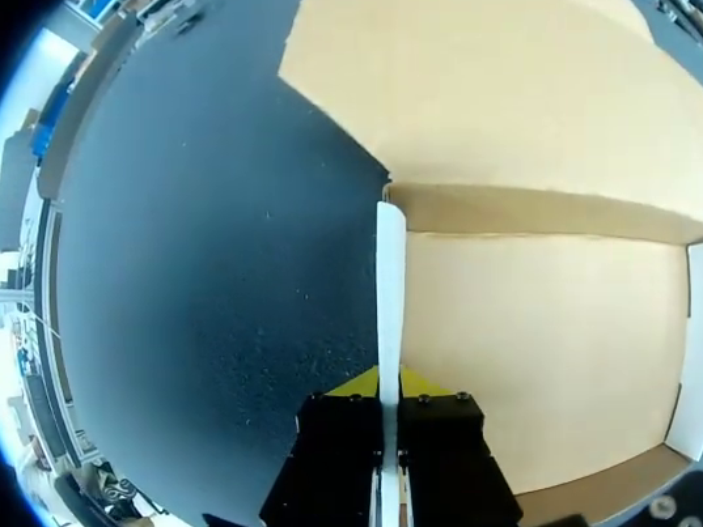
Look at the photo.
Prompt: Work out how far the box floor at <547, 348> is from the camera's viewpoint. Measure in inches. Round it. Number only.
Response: 4

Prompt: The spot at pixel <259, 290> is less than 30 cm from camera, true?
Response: yes

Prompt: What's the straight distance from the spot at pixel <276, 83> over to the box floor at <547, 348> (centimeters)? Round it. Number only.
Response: 22

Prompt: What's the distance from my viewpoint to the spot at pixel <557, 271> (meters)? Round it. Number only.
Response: 0.09

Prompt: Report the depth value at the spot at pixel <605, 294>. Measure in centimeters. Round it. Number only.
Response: 9

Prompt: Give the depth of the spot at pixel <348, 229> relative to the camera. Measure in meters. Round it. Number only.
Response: 0.13

